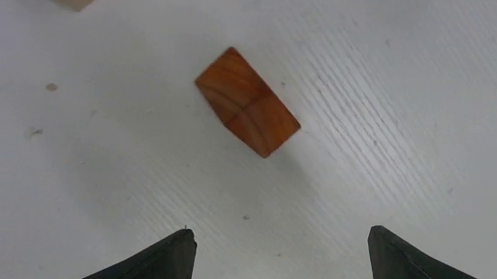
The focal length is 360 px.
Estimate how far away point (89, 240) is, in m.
0.219
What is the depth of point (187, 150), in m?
0.209
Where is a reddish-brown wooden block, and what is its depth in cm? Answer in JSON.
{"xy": [240, 98], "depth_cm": 18.0}
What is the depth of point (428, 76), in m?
0.209
